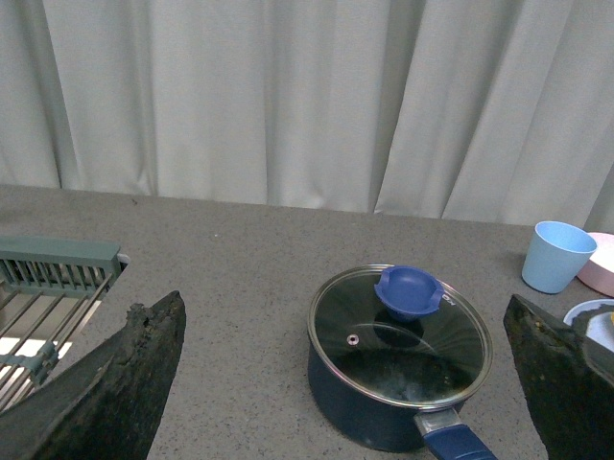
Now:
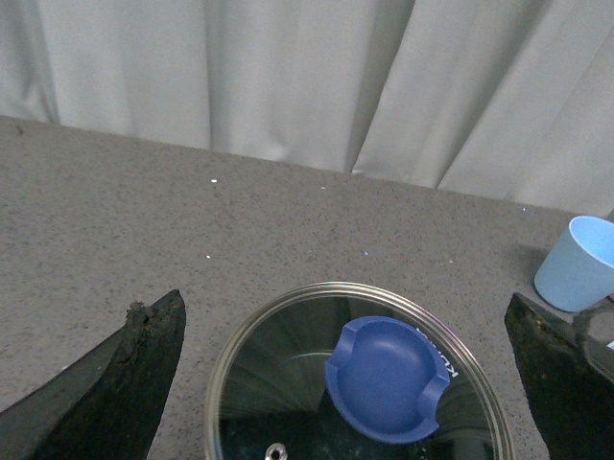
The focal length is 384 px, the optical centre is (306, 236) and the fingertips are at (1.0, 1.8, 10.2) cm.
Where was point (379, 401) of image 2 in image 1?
[407, 303]
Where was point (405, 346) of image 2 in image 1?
[417, 278]
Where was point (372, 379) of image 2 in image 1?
[401, 295]
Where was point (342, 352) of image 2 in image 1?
[383, 281]
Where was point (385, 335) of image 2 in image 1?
[405, 274]
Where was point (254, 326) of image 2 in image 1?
[328, 289]
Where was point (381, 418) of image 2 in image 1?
[409, 308]
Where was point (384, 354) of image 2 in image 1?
[406, 284]
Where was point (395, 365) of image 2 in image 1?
[413, 289]
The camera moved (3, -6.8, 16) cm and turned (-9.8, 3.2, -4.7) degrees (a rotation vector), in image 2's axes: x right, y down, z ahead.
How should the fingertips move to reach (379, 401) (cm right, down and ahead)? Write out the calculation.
Same point in image 1: (407, 303)
Lens distortion: small
With the camera's turn undone = (407, 303) rotated by (9.8, -3.2, 4.7) degrees = (380, 243)
Disparity in y = 243 - 401 = -158 px
Pixels from centre = 243 - 236 = 7 px
Depth = (focal length × move down - pixels from centre × move ahead) / disparity = (384 × (-6.8) - 7 × 16) / (-158) = (-2611.2 - 112) / (-158) = -2723.2 / (-158) = 17.2 cm
Right of the camera = (x - centre x) × depth / focal length = (379 - 306) × 17.2 / 384 = 3.3 cm
Down from the camera = (y - centre y) × depth / focal length = (401 - 236) × 17.2 / 384 = 7.4 cm
Offset = (right, down, depth) - fingertips = (3.3, 7.4, 17.2) - (1.0, 1.8, 10.2) = (2.3, 5.6, 7.0) cm
Would the fingertips close on that exact spot? no
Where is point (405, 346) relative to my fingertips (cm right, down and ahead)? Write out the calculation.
Same point in image 1: (417, 278)
Lens distortion: small
With the camera's turn undone = (417, 278) rotated by (9.8, -3.2, 4.7) degrees = (392, 220)
Disparity in y = 220 - 346 = -126 px
Pixels from centre = 220 - 236 = -16 px
Depth = (focal length × move down - pixels from centre × move ahead) / disparity = (384 × (-6.8) - (-16) × 16) / (-126) = (-2611.2 - (-256)) / (-126) = -2355.2 / (-126) = 18.7 cm
Right of the camera = (x - centre x) × depth / focal length = (405 - 306) × 18.7 / 384 = 4.8 cm
Down from the camera = (y - centre y) × depth / focal length = (346 - 236) × 18.7 / 384 = 5.4 cm
Offset = (right, down, depth) - fingertips = (4.8, 5.4, 18.7) - (1.0, 1.8, 10.2) = (3.8, 3.6, 8.5) cm
Would the fingertips close on that exact spot? no
